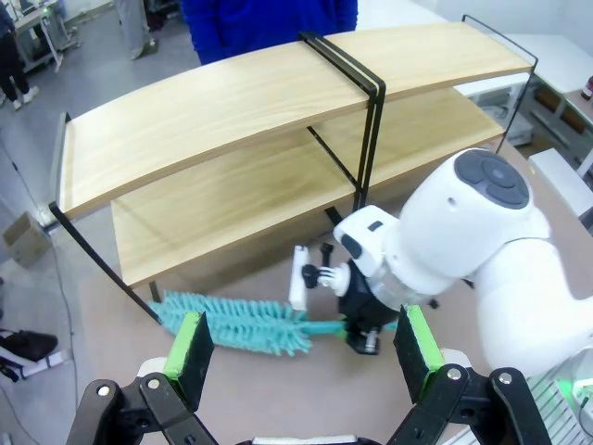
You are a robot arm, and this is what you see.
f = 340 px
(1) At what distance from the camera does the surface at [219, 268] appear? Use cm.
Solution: Approximately 65.3cm.
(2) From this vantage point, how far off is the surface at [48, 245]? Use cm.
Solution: It's roughly 164.6cm from the lens.
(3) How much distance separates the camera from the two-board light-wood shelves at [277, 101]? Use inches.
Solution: About 15.7in from the camera.
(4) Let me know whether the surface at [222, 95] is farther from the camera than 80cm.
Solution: No
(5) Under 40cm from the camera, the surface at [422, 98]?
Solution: No
